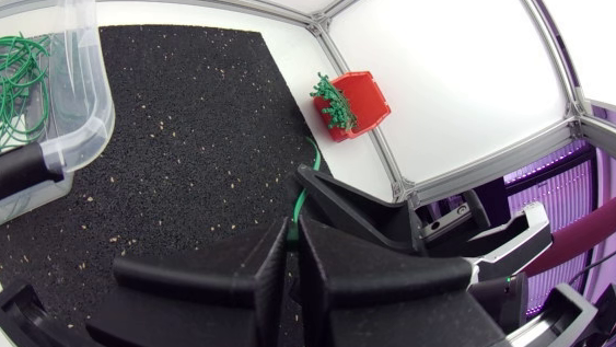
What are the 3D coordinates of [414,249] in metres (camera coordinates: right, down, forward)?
(0.062, 0.044, 0.131)

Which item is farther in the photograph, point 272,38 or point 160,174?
point 272,38

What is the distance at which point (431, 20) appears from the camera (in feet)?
2.048

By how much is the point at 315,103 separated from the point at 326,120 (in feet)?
0.175

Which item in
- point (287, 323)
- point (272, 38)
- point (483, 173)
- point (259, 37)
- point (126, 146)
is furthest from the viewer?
point (483, 173)

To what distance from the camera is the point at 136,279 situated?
0.036 meters

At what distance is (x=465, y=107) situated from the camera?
2.221ft

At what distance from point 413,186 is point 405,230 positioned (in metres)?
0.758

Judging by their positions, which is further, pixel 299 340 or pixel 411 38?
pixel 411 38

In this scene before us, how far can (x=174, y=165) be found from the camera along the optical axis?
28.2cm

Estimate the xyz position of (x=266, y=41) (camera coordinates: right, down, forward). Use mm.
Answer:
(-101, -331, 552)

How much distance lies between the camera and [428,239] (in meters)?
0.144

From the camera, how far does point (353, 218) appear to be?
0.137 m

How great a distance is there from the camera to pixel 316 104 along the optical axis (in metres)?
0.615

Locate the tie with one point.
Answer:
[298, 211]

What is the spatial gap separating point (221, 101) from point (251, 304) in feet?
1.269

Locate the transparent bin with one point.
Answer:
(84, 88)

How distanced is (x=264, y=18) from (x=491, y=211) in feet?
6.864

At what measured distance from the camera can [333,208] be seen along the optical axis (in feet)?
0.459
